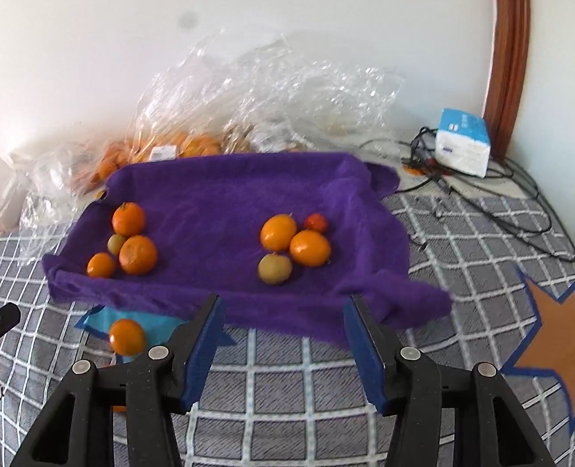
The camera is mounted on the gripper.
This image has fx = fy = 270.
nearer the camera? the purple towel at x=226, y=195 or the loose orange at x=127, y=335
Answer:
The loose orange.
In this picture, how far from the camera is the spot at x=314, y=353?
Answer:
19.1 centimetres.
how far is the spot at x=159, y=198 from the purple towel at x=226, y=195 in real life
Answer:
9.8 centimetres.
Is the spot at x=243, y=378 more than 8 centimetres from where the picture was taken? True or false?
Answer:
True.
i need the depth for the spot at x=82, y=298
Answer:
22.3 centimetres.
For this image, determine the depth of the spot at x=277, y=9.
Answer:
32.5 centimetres.
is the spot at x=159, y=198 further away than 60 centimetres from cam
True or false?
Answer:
False.
